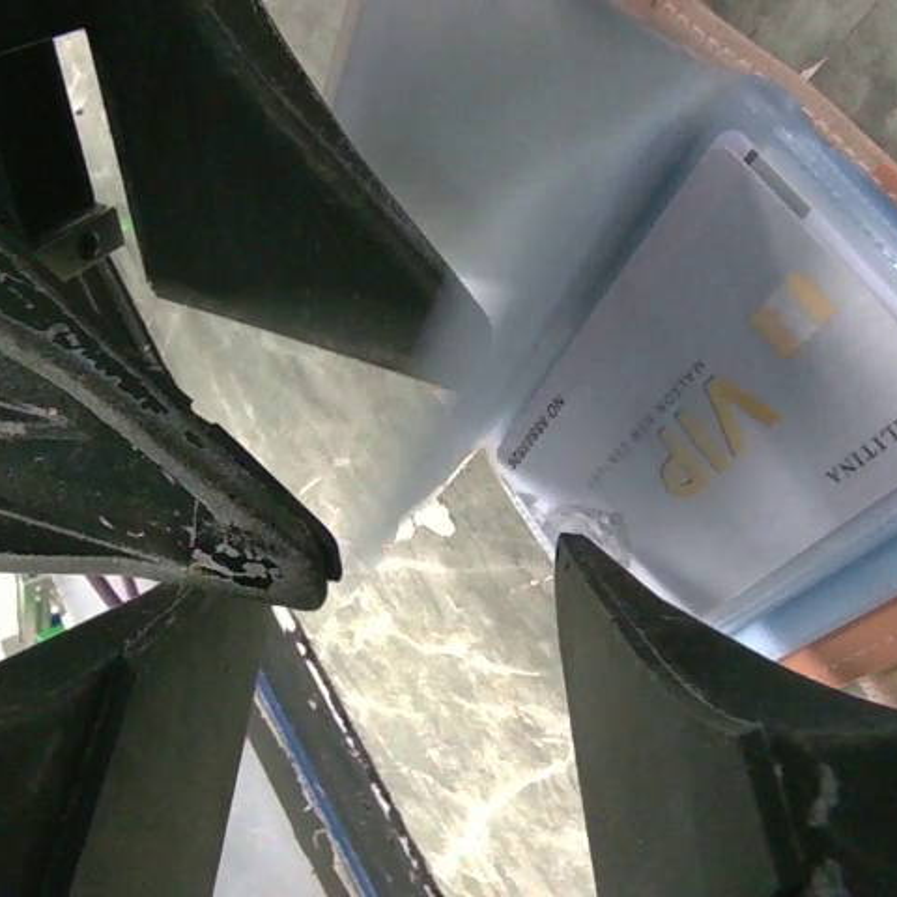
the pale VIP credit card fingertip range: 2.5 in.
